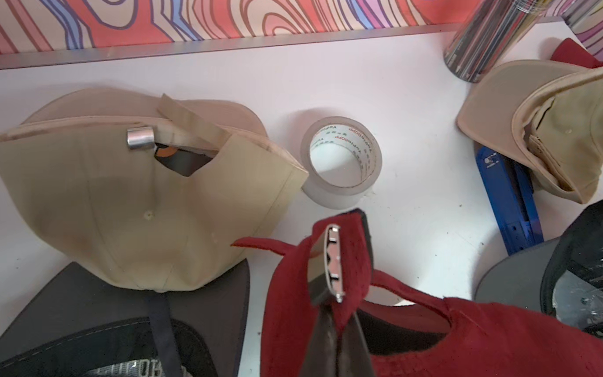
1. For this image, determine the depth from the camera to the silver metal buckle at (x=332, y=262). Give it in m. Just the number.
0.092
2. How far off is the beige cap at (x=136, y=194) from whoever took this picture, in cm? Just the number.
28.2
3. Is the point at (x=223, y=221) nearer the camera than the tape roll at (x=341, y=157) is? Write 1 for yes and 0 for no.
1
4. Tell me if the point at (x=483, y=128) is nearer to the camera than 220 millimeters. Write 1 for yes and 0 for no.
0
